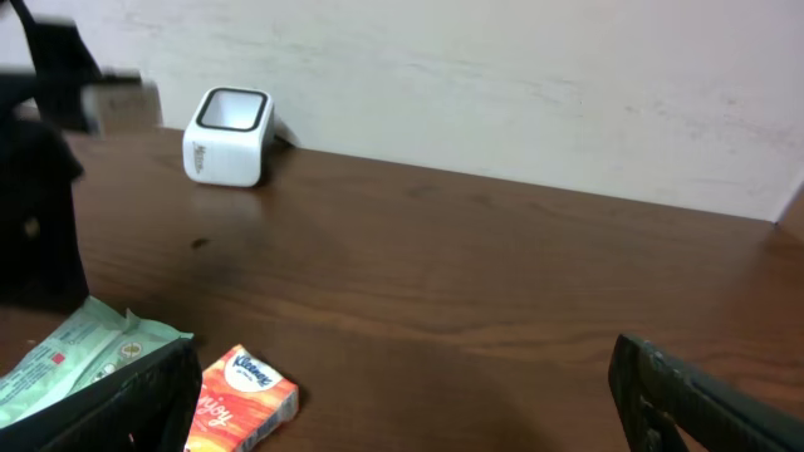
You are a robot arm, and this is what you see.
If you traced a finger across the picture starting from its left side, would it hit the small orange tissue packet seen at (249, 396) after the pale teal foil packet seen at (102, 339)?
yes
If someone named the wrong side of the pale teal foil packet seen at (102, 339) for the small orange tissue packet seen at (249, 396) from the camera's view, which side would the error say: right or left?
left
